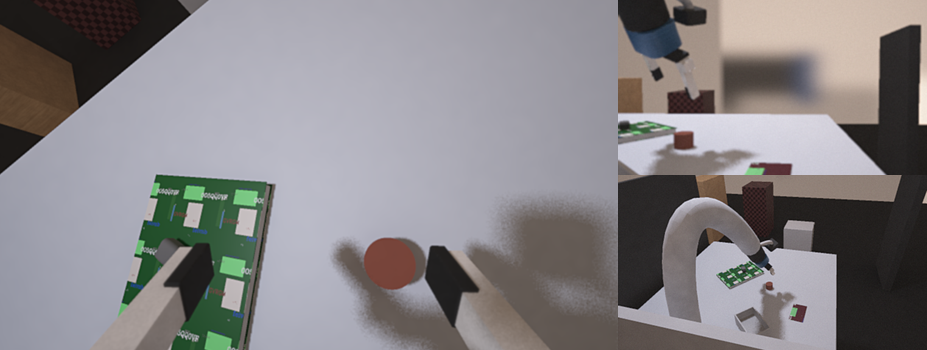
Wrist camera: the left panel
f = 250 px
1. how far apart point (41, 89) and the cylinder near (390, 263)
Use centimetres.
The distance is about 230 cm.
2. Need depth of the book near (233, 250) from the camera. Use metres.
It's roughly 0.21 m from the lens.
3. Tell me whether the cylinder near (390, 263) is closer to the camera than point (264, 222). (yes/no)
yes
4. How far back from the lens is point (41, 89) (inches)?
Around 62 in.
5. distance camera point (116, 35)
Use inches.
I'd estimate 70 in.
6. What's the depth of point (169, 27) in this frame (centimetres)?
165 cm or so.
